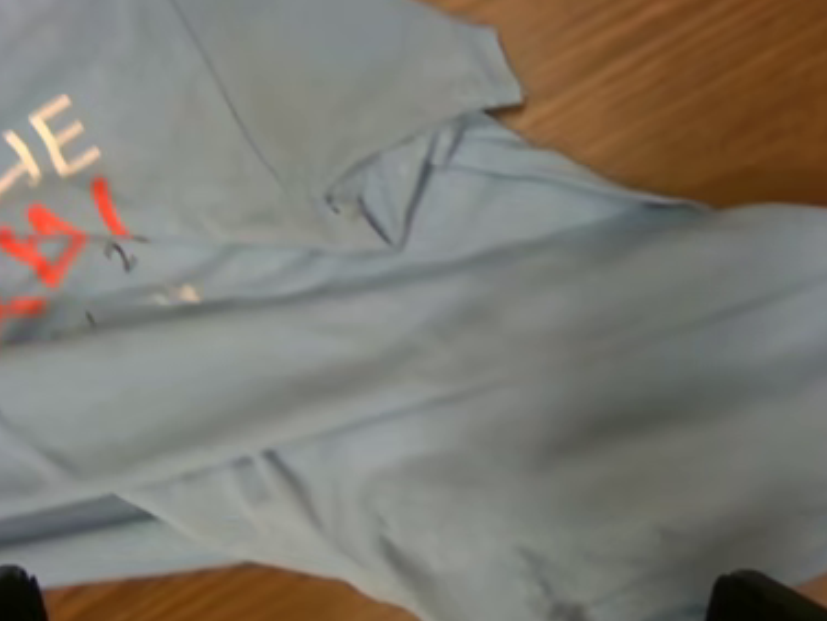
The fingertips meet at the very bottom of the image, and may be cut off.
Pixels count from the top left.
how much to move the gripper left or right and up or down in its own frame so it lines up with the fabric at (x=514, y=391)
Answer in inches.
It's 2.3 inches right and 2.8 inches down in the gripper's frame.

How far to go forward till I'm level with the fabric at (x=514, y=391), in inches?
It's 7.7 inches.

